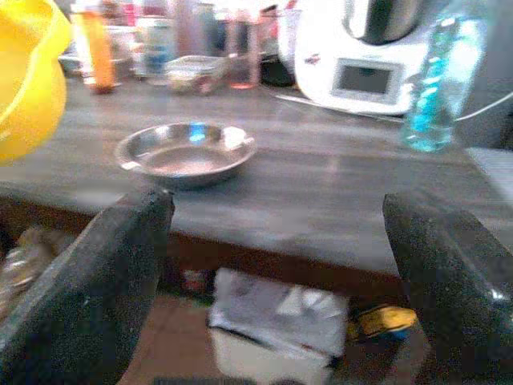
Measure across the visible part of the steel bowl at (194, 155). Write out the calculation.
Real span ~ 15.0 cm
Endpoints: (116, 159), (254, 153)
Span in pixels = sqrt((254 - 116)**2 + (159 - 153)**2) = 138 px
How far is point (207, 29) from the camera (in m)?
0.817
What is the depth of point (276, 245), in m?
0.285
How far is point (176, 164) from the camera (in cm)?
39.0
